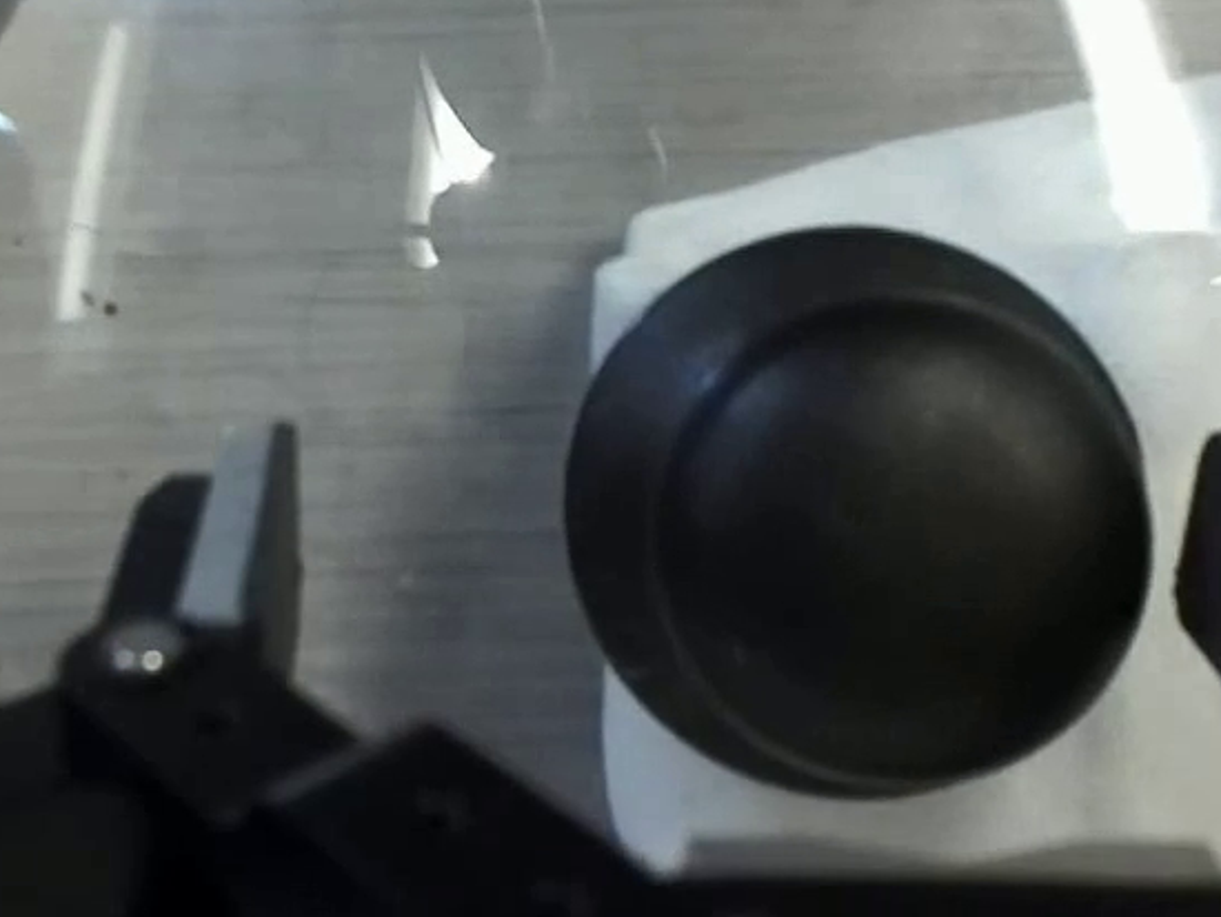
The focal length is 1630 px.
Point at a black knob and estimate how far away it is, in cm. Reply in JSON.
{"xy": [858, 491], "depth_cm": 15.4}
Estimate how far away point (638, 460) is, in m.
0.16
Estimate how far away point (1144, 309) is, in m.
0.20
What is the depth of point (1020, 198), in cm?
21.1
